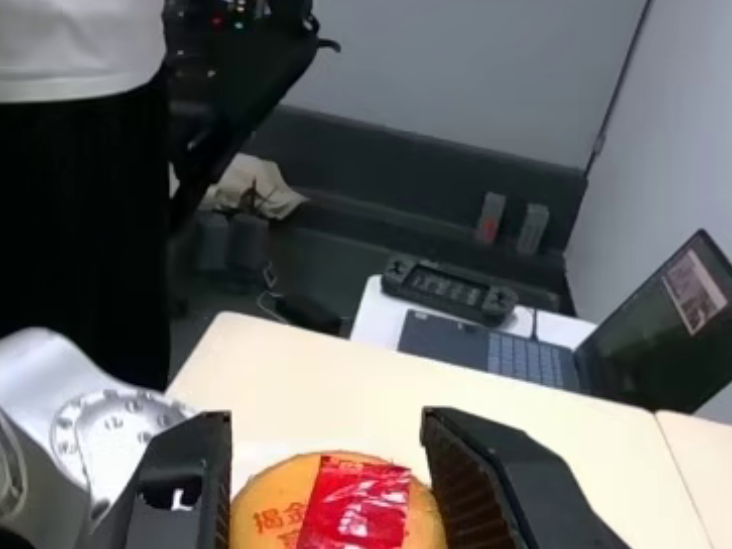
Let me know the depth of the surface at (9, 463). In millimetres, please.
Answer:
235 millimetres
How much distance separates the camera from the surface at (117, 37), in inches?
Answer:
27.6 inches
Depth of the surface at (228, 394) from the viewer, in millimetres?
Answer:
608 millimetres
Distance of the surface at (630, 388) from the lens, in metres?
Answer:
0.966 metres
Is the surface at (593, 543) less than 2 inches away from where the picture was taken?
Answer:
No
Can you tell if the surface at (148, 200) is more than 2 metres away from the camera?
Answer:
No
